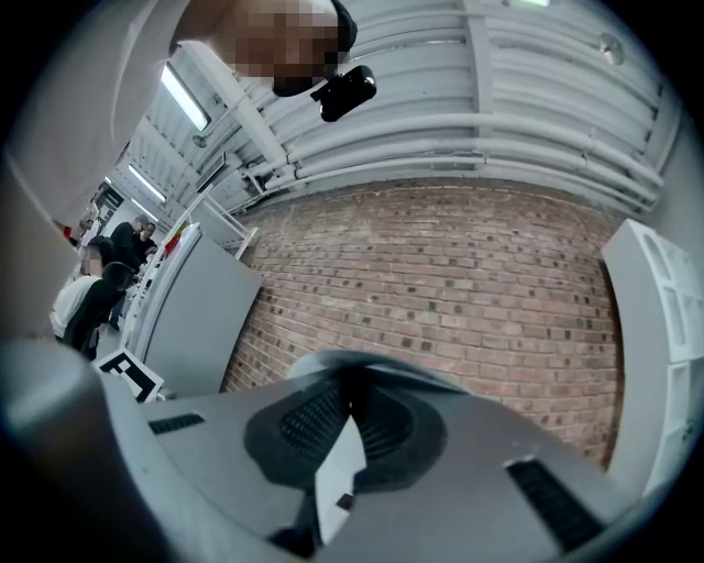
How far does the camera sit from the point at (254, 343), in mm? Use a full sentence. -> The point at (254, 343) appears at a camera distance of 940 millimeters.
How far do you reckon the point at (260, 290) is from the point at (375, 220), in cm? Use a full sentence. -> The distance of the point at (260, 290) from the point at (375, 220) is about 97.6 centimeters.
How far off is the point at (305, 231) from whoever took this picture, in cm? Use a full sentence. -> From the lens, the point at (305, 231) is about 130.1 centimeters away.
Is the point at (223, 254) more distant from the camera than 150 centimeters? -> No.
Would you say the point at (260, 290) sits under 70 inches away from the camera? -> Yes.
